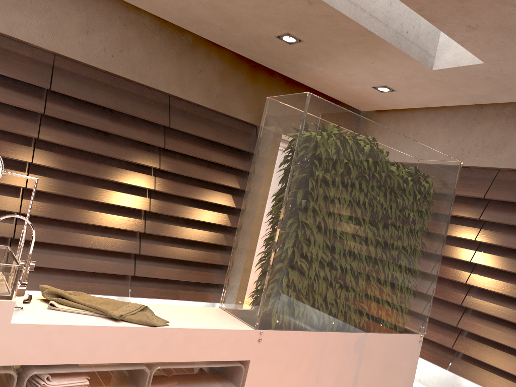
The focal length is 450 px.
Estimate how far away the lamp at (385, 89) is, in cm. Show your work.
Edge pixels: (372, 87), (395, 91)
Physical span ~ 21.4 cm
Apparent span = sqrt((395 - 372)**2 + (91 - 87)**2) = 23 px
Distance = focal length * physical span / apparent span = 450 * 21.4 / 23 = 418.7 cm
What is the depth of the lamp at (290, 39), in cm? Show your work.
Edge pixels: (276, 36), (302, 41)
Physical span ~ 19.9 cm
Apparent span = sqrt((302 - 276)**2 + (41 - 36)**2) = 26 px
Distance = focal length * physical span / apparent span = 450 * 19.9 / 26 = 344.4 cm
